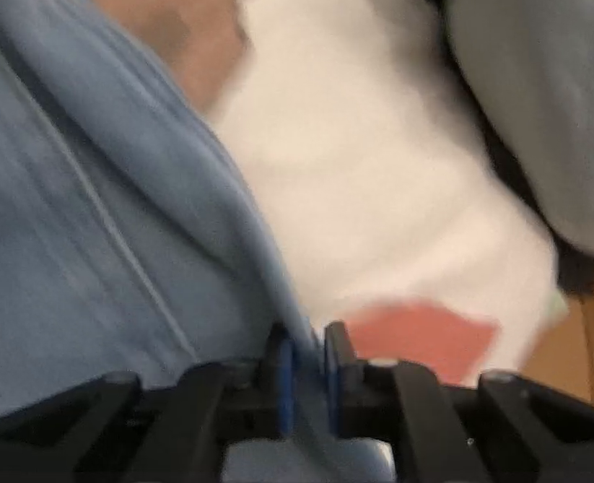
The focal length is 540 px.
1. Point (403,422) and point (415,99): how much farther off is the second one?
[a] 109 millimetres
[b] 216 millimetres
a
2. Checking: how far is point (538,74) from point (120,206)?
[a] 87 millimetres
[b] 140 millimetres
b
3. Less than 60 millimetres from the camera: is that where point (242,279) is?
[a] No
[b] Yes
a
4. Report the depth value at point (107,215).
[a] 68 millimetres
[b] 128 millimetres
b
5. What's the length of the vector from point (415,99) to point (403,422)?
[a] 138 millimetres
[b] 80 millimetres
a
